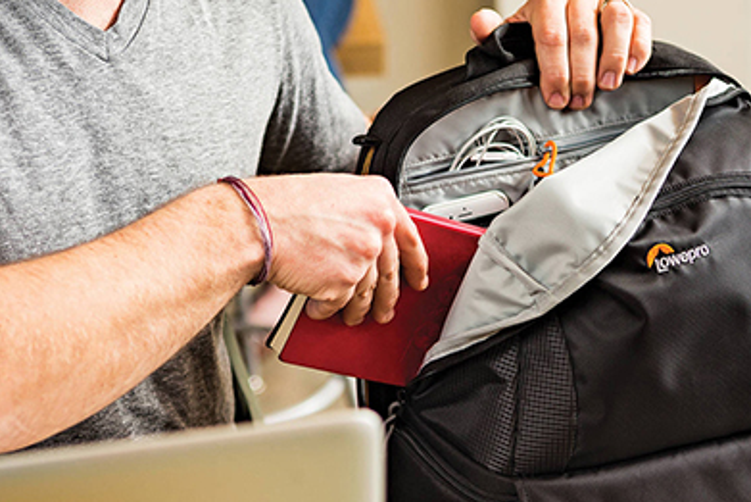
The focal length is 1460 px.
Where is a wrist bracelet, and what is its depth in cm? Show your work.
Position in the image: (256, 220)
Endpoints: (239, 177), (266, 279)
Apparent size = sqrt((266 - 239)^2 + (279 - 177)^2) = 106 px
True size ≈ 6.6 cm
Depth = focal length * true size / apparent size = 1460 * 6.6 / 106 = 90.9 cm
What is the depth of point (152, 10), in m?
1.02
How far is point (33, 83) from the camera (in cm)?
95.9
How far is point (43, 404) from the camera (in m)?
0.86
